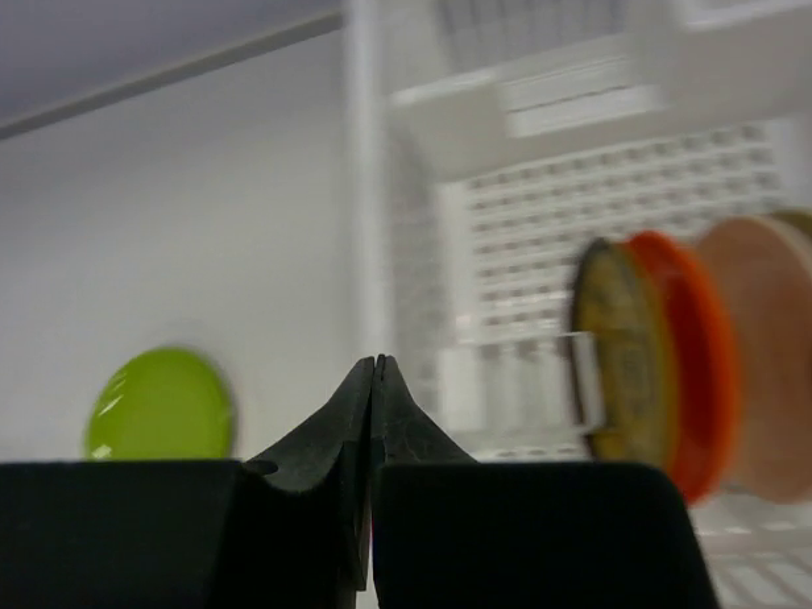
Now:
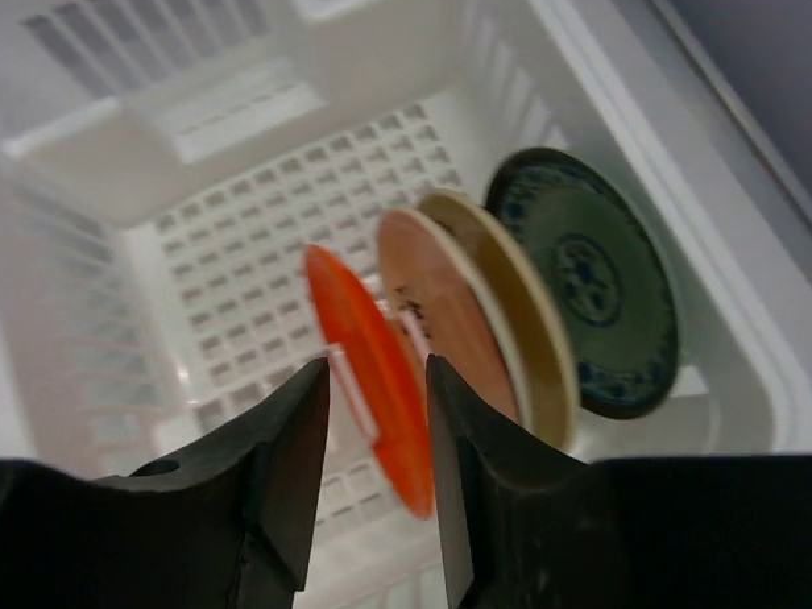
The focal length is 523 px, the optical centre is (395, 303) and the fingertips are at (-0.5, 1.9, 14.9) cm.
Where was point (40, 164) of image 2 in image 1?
[412, 114]
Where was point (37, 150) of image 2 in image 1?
[417, 103]
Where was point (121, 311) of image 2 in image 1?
[427, 248]
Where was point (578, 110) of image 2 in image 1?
out of view
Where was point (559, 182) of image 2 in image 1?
out of view
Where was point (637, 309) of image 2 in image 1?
out of view
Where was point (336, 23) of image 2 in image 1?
[711, 32]
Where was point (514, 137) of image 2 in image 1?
out of view
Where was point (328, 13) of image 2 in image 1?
[709, 22]
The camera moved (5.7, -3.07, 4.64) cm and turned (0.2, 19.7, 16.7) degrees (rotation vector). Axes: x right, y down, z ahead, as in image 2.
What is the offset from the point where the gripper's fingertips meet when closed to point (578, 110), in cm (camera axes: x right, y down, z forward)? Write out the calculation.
Same point in image 1: out of view, so can't triangulate
Depth by eye: about 24.4 cm
Right of the camera = (x - centre x) * depth / focal length = (578 - 395) * 24.4 / 523 = 8.5 cm
Down from the camera = (y - centre y) * depth / focal length = (110 - 303) * 24.4 / 523 = -9.0 cm
From the fingertips = (right, down, depth) - fingertips = (8.5, -9.0, 24.4) - (-0.5, 1.9, 14.9) = (9.0, -10.9, 9.5) cm
If I closed now, would that point be between the fingertips? no
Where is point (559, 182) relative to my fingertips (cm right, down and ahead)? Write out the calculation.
Same point in image 1: out of view, so can't triangulate
Depth by eye: about 25.7 cm
Right of the camera = (x - centre x) * depth / focal length = (559 - 395) * 25.7 / 523 = 8.1 cm
Down from the camera = (y - centre y) * depth / focal length = (182 - 303) * 25.7 / 523 = -5.9 cm
From the fingertips = (right, down, depth) - fingertips = (8.1, -5.9, 25.7) - (-0.5, 1.9, 14.9) = (8.6, -7.8, 10.8) cm
If I closed now, would that point be between the fingertips? no
